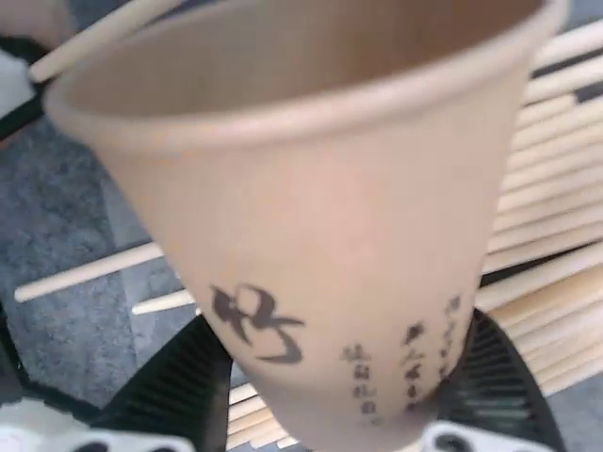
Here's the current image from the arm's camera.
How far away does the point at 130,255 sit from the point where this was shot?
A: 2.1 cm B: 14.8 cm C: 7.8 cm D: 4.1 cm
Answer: B
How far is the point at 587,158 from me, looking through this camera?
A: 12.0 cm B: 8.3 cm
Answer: A
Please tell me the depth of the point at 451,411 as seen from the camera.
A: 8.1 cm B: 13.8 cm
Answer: A
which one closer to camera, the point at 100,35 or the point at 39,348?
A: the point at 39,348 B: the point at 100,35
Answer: B
